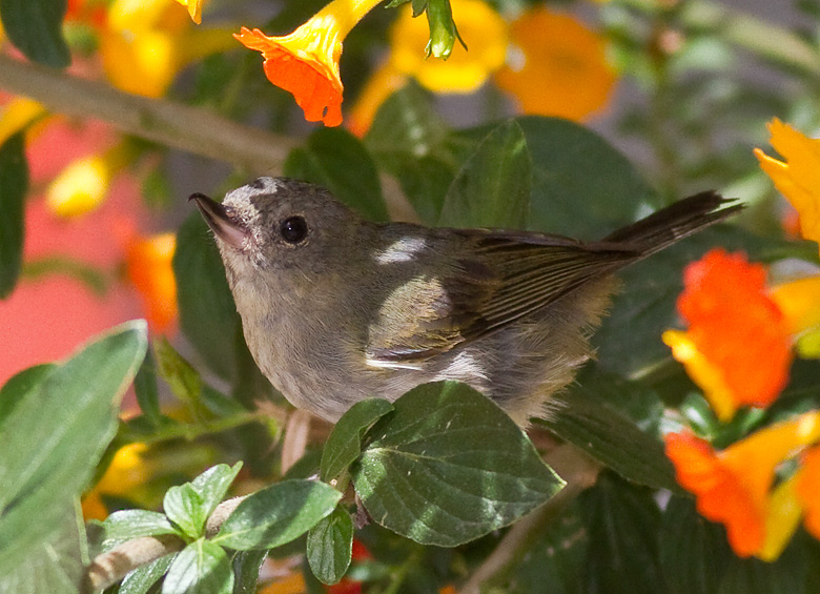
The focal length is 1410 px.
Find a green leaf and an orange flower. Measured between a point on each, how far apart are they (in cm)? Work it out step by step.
Green leaf: at (450, 468), depth ≈ 23.9 cm
Orange flower: at (731, 333), depth ≈ 23.1 cm
Offset in the image plane ≈ 5.1 cm
Depth offset = 23.9 - 23.1 = 0.8 cm
Distance = √(offset in the image plane² + depth offset²) = √(5.1² + 0.8²) = 5.2 cm
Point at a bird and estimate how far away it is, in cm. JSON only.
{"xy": [421, 294], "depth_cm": 32.4}
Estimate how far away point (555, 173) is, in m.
0.327
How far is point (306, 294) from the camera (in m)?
0.325
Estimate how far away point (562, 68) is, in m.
0.409
